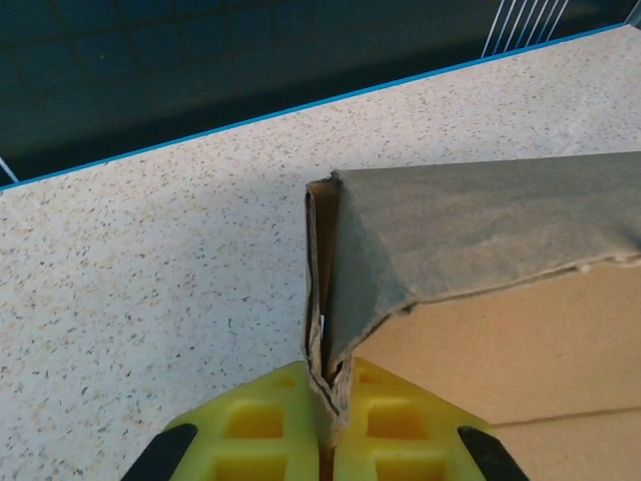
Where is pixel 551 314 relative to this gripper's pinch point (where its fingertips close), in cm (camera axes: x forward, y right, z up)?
(6.3, 9.2, 0.4)

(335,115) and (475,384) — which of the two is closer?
(475,384)

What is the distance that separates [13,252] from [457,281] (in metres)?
0.310

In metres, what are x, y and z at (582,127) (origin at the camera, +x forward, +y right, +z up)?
(0.379, 0.257, 0.110)

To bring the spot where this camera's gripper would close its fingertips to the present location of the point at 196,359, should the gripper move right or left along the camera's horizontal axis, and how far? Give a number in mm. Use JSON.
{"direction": "left", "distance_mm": 74}

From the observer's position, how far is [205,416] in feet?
0.215

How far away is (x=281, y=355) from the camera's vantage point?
0.233 metres

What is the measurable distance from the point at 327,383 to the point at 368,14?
372 millimetres

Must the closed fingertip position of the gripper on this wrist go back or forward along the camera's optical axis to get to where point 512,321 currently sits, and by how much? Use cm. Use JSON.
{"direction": "forward", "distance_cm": 6.0}

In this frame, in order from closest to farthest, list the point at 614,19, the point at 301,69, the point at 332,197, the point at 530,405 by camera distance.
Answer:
1. the point at 332,197
2. the point at 530,405
3. the point at 301,69
4. the point at 614,19

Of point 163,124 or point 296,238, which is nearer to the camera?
point 296,238

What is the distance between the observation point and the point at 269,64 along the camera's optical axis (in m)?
0.348

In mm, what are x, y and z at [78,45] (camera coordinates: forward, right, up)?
(269, -169, 136)

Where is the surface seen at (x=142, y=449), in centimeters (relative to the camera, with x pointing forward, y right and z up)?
(20.0, -9.2, -10.8)

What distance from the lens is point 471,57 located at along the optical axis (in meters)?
0.462

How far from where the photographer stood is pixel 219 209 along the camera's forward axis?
0.295 metres

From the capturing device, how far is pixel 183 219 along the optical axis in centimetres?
28.8

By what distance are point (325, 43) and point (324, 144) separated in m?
0.098

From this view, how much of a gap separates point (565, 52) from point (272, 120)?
1.222 ft

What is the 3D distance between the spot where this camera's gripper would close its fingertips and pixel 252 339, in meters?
0.153

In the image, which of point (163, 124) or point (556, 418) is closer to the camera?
point (556, 418)

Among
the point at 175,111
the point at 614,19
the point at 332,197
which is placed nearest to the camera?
the point at 332,197

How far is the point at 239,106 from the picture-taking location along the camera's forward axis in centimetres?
36.5

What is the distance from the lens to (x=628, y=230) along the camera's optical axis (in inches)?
2.64

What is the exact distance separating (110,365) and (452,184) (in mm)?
222

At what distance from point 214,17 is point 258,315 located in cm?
22.8

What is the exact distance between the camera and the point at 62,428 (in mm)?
203
